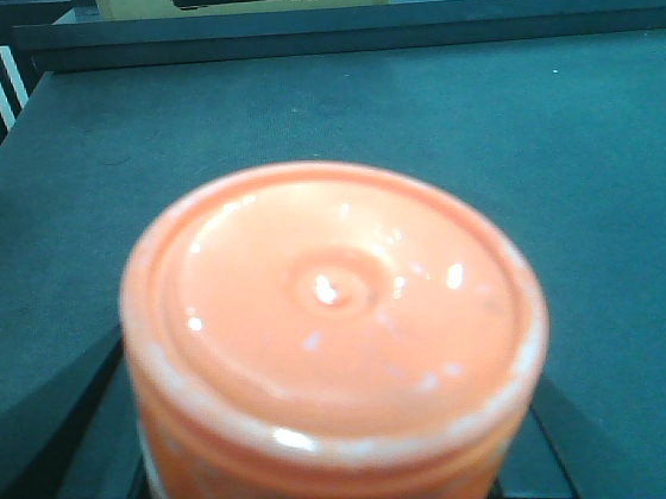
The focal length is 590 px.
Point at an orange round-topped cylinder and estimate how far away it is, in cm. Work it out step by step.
Position in the image: (333, 326)
Edge pixels: (123, 330), (546, 330)
Size in pixels = 546 - 123 = 423 px
Actual size: about 5.7 cm
Distance = focal length * actual size / size in pixels = 590 * 5.7 / 423 = 8.0 cm
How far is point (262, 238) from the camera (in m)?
0.09
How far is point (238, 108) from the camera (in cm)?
83.4
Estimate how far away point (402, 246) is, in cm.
8.7
